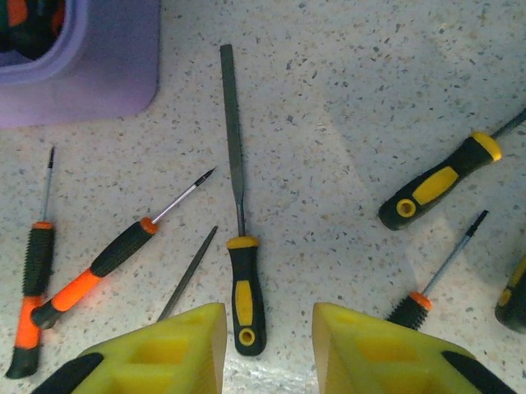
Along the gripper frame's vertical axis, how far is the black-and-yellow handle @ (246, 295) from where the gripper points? down by 43 millimeters
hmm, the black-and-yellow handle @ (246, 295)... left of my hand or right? left
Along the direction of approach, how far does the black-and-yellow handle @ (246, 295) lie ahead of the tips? 57 millimeters
